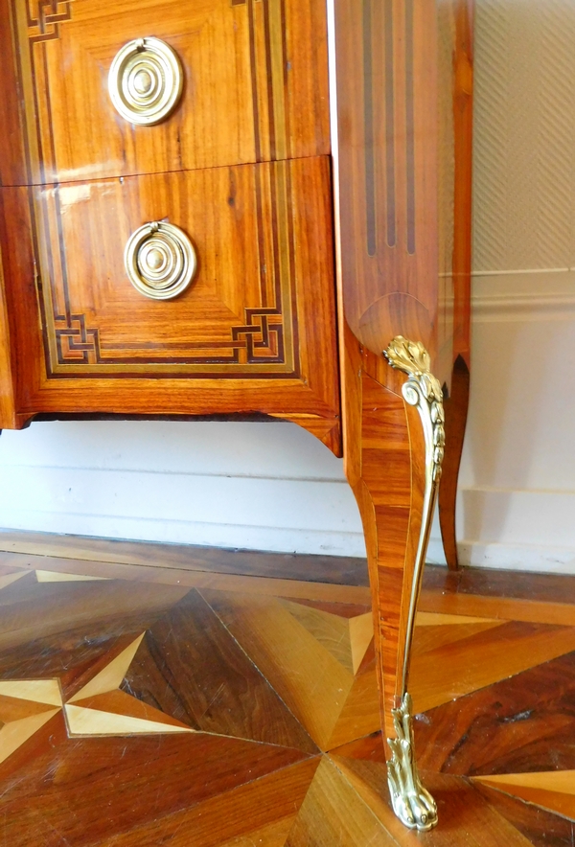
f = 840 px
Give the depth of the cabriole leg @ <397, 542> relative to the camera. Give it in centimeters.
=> It's about 65.4 cm away.
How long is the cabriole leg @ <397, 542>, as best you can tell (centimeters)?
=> I'd guess 38.0 cm.
